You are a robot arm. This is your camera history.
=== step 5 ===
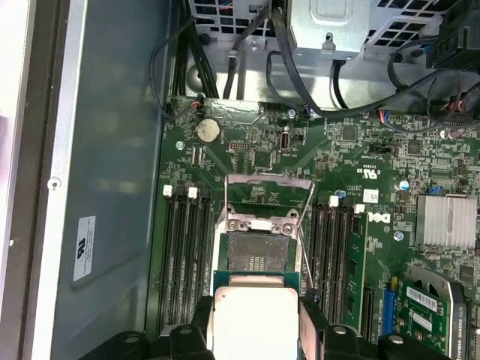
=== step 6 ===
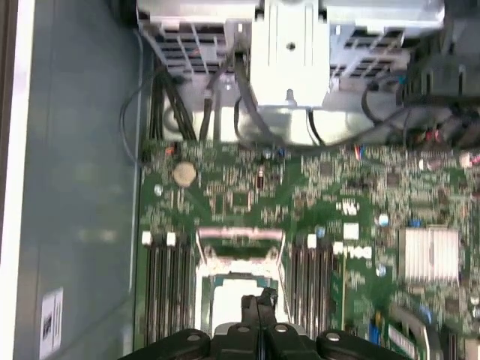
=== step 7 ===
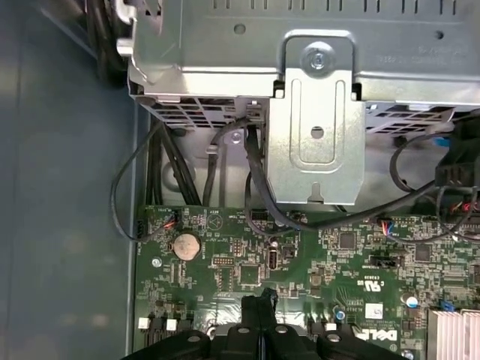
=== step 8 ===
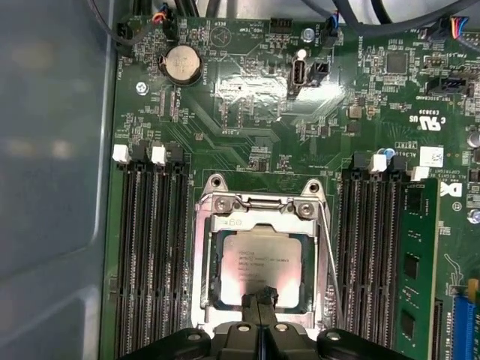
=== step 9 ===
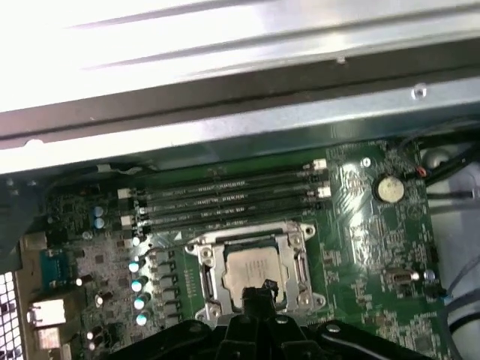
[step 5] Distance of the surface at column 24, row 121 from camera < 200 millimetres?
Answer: yes
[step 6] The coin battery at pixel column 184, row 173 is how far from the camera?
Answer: approximately 257 millimetres
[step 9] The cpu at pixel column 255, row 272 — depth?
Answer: approximately 228 millimetres
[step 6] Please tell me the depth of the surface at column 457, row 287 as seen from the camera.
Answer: approximately 253 millimetres
